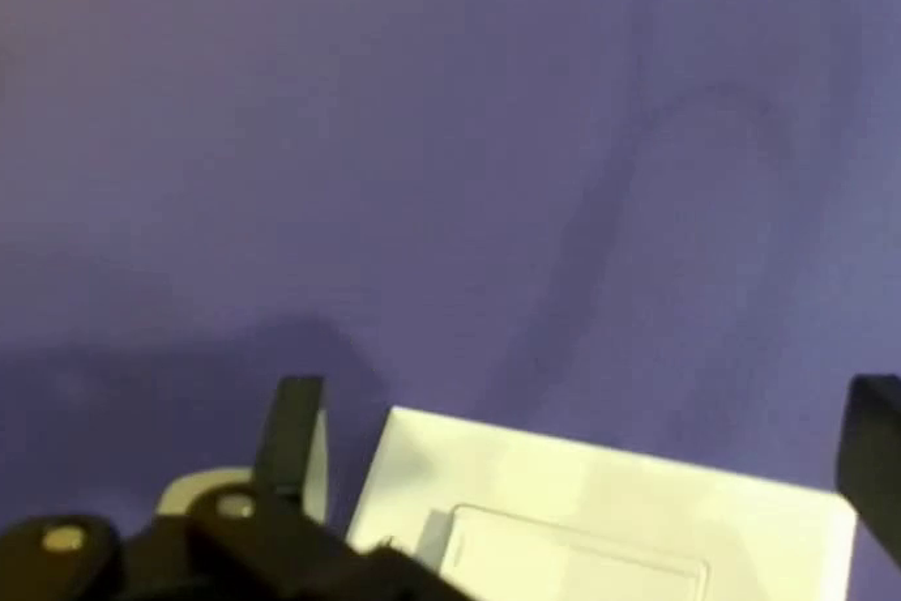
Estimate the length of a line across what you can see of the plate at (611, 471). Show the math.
Actual size ≈ 12.1 cm
Edge pixels: (360, 499), (847, 593)
Size in the image = sqrt((847 - 360)^2 + (593 - 499)^2) = 496 px
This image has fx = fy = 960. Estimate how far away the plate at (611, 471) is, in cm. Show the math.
Depth = focal length * actual size / size in the image = 960 * 12.1 / 496 = 23.4 cm
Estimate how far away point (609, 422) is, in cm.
25.3
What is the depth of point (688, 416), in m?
0.25
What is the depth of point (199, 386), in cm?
30.8
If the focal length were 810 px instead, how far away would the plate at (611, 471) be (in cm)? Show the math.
Depth = focal length * actual size / size in the image = 810 * 12.1 / 496 = 19.8 cm
